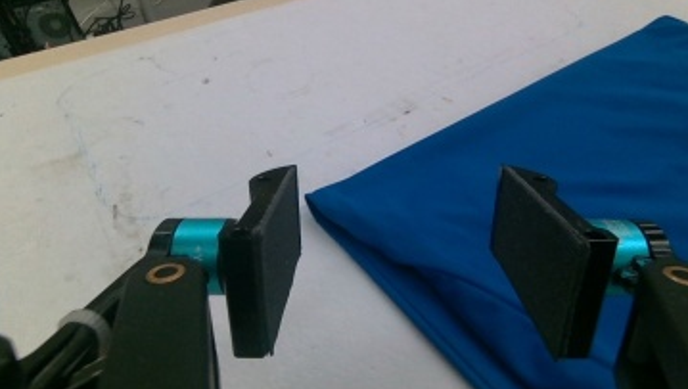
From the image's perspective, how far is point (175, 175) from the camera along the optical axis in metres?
0.241

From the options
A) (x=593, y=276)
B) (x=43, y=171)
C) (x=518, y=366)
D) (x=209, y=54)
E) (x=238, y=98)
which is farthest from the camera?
(x=209, y=54)

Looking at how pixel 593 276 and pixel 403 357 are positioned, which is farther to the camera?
pixel 403 357

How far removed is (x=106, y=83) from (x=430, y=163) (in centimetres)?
24.7

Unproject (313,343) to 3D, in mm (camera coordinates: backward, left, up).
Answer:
(-169, 12, -61)

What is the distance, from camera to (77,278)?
0.638 feet

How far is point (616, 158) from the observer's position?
0.769 feet

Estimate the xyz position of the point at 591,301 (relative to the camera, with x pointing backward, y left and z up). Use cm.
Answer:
(-7.4, -4.5, -2.0)

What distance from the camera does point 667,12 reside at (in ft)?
1.251

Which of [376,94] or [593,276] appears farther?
[376,94]

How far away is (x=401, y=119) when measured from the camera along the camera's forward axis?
10.69 inches

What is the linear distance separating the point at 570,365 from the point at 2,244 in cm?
26.2

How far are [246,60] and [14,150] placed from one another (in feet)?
0.535

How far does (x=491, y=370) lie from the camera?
0.158 metres

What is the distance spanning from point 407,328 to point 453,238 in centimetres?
4.9

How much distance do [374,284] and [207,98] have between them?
18.7cm

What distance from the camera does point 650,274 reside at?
0.065 meters

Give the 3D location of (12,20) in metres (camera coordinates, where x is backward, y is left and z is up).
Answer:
(-1.334, 1.035, 0.546)

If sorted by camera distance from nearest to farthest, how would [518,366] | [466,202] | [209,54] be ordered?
[518,366]
[466,202]
[209,54]

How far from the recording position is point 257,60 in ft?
1.084

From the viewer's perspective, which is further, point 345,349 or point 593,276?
point 345,349

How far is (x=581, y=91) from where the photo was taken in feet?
0.921

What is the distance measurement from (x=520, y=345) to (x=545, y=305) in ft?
0.304
